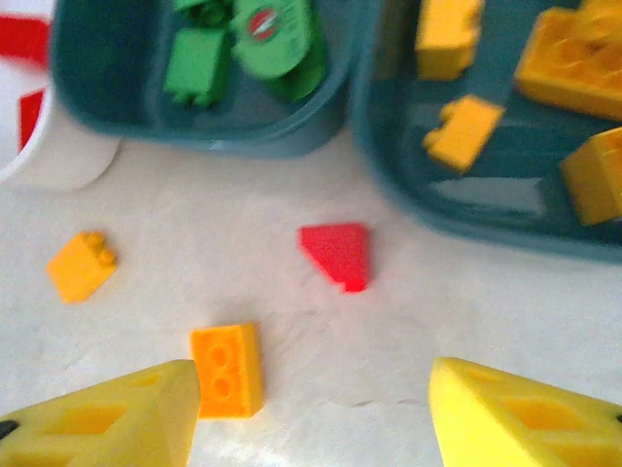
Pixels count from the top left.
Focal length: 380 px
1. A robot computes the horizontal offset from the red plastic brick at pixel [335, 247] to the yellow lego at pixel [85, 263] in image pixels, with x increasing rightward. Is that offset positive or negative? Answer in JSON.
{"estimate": "negative"}
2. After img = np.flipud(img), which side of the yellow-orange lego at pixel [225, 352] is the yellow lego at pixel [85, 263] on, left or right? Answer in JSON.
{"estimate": "left"}
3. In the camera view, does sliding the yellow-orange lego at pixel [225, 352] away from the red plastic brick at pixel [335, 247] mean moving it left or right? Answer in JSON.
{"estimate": "left"}
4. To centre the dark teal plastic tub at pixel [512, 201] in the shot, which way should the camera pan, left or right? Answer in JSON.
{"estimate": "right"}
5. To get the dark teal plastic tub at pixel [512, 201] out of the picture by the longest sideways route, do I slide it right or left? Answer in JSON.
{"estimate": "left"}
